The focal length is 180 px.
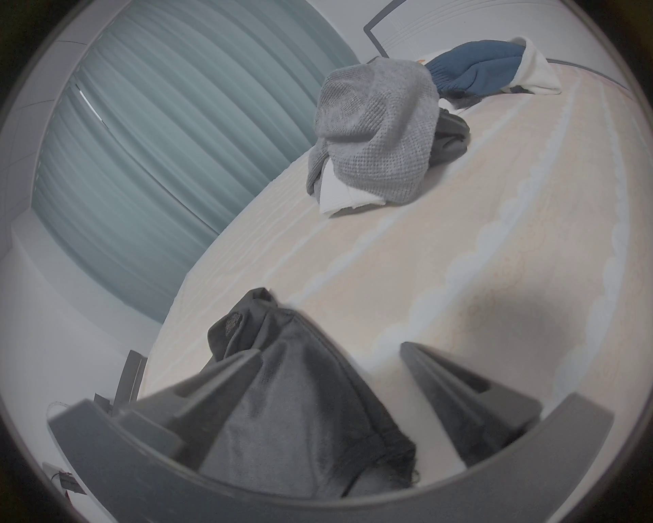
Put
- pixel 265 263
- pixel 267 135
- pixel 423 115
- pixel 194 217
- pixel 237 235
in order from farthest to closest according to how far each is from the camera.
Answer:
pixel 194 217 > pixel 267 135 > pixel 237 235 > pixel 265 263 > pixel 423 115

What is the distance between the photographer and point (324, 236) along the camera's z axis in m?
0.19

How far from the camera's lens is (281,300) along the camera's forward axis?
6.49 inches

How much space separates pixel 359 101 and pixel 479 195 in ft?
0.44

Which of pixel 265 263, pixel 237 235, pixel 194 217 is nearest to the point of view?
pixel 265 263

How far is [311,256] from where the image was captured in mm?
179

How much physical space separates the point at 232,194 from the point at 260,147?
396mm

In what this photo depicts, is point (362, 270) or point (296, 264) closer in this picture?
point (362, 270)

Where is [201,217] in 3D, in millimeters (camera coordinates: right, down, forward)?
(-980, -346, 1183)

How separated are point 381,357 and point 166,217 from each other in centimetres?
169.1

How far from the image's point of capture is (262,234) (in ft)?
1.12

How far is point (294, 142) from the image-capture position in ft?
3.56

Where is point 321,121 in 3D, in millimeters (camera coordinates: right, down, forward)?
(-5, -166, 175)

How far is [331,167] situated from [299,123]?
1.20 m

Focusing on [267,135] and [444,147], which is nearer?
[444,147]

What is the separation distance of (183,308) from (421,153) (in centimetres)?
70.4

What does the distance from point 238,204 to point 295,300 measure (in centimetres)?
132.7

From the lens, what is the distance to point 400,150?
11.0cm

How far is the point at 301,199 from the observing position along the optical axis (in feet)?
1.06

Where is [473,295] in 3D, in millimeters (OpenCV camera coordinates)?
(74, 17, 71)

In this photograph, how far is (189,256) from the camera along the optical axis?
51.81 inches

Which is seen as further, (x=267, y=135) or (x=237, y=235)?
(x=267, y=135)

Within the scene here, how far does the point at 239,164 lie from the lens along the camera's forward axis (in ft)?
3.50
